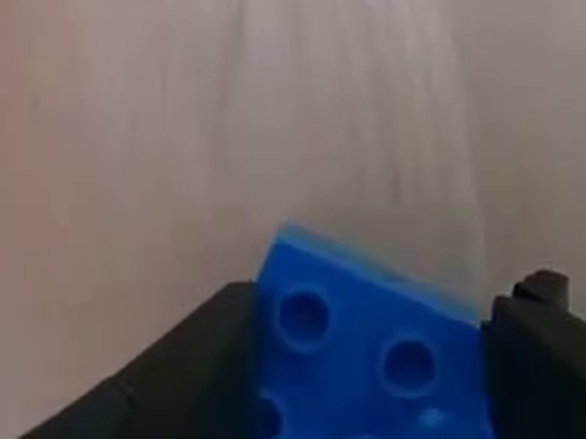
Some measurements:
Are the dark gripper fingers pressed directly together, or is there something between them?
Something is between them

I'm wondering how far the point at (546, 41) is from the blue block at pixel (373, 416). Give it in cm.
6.0 centimeters

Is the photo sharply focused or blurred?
The photo is noticeably blurred.

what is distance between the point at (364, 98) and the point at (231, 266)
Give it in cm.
3.3 centimeters

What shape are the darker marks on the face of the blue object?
Round

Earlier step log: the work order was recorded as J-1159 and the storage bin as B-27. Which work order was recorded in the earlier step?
J-1159

